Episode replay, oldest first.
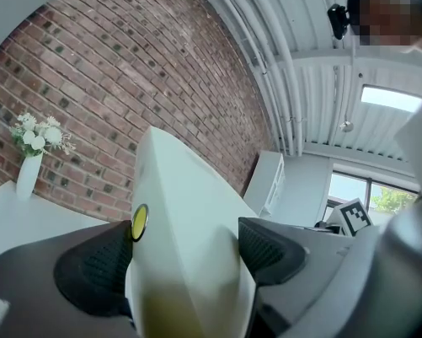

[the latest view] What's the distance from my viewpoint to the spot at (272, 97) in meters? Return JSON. {"answer_m": 1.437}
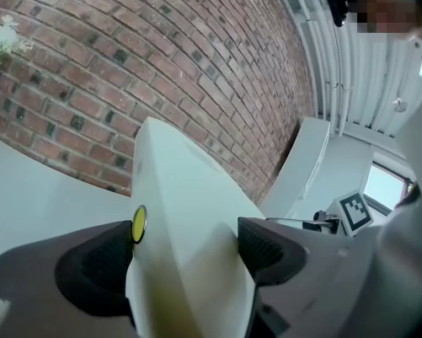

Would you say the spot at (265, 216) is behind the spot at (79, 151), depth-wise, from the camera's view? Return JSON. {"answer": true}
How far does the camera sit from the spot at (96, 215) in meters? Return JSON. {"answer_m": 0.247}
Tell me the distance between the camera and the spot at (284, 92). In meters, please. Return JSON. {"answer_m": 0.828}
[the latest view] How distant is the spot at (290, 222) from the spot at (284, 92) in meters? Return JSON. {"answer_m": 1.024}
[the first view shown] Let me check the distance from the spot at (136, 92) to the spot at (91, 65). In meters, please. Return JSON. {"answer_m": 0.245}
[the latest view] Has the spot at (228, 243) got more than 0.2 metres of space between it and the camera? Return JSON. {"answer": false}
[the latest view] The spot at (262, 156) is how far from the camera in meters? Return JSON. {"answer_m": 0.934}
